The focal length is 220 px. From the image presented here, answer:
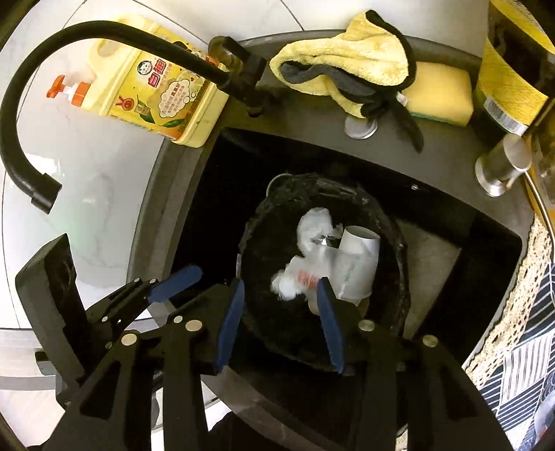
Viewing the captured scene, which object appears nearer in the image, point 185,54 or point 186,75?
point 185,54

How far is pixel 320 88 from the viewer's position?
0.208 metres

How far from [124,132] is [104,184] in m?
0.088

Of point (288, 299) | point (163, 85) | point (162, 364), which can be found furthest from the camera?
point (288, 299)

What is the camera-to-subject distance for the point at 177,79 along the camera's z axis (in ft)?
0.736

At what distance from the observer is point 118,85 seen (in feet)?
0.564

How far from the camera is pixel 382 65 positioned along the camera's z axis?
0.140 m

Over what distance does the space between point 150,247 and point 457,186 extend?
0.463 meters

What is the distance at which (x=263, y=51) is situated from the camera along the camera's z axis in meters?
0.231

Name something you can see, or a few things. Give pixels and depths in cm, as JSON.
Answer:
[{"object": "yellow sponge", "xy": [440, 92], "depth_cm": 12.9}, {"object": "tissue", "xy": [314, 229], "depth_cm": 31.7}]

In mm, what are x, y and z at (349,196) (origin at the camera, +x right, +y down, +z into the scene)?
(84, -34, 247)

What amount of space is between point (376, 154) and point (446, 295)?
260mm

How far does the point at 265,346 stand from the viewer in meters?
0.292

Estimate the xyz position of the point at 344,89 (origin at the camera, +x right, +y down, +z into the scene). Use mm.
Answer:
(63, -129, 174)

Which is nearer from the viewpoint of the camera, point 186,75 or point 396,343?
point 396,343

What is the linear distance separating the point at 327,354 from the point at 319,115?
0.297m

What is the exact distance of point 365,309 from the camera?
29.1 centimetres

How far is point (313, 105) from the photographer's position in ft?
0.744
